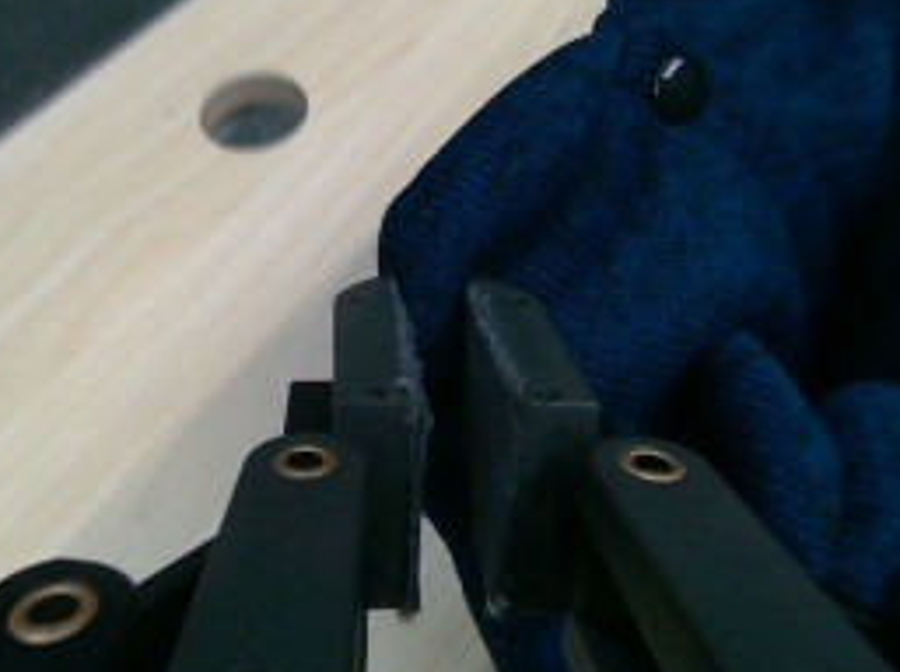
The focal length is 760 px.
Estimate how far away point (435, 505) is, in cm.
10.2
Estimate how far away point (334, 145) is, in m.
0.334
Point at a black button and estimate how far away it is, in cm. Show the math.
Location: (681, 85)
Edges: (681, 57), (681, 124)
Span in the image = 124 - 57 = 67 px
Actual span ≈ 1.1 cm
Distance from the camera = focal length * actual span / span in the image = 760 * 1.1 / 67 = 12.5 cm
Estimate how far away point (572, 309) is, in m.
0.107
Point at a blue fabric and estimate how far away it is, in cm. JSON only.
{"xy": [800, 260], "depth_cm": 14.3}
